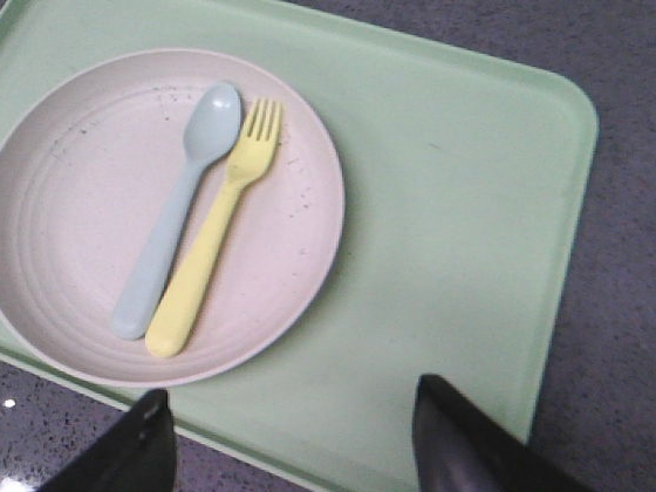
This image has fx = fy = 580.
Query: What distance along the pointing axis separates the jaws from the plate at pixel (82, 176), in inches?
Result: approx. 9 inches
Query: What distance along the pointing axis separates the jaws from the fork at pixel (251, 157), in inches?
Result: approx. 9 inches
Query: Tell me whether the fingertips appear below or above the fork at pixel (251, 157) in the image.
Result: below
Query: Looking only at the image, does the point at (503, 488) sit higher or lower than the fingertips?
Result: lower
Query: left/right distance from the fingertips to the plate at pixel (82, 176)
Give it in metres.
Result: left by 0.12 metres
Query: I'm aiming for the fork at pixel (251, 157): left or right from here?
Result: left
